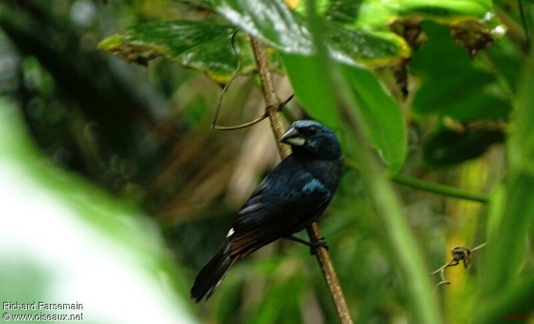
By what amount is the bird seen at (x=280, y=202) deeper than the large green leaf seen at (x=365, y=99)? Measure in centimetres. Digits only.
13.8
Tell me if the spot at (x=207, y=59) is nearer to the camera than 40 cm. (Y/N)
N
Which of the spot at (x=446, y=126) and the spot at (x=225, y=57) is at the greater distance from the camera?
spot at (x=446, y=126)
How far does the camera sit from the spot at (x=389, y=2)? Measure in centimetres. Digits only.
73.9
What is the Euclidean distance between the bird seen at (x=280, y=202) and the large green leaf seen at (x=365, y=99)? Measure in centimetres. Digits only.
15.8
